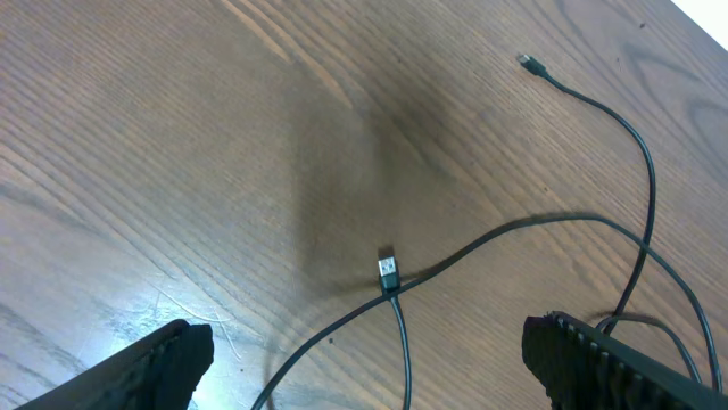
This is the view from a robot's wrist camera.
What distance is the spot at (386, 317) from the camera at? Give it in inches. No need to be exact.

Looking through the camera, the spot at (386, 317) is about 11 inches away.

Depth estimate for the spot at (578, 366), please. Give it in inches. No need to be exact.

The spot at (578, 366) has a depth from the camera of 3 inches.

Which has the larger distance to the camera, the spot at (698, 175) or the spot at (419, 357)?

Comparing the spot at (698, 175) with the spot at (419, 357), the object at greater depth is the spot at (698, 175).

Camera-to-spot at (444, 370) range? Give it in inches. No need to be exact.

The camera is separated from the spot at (444, 370) by 11 inches.

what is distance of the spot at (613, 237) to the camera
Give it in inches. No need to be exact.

Seen from the camera, the spot at (613, 237) lies at a depth of 14 inches.

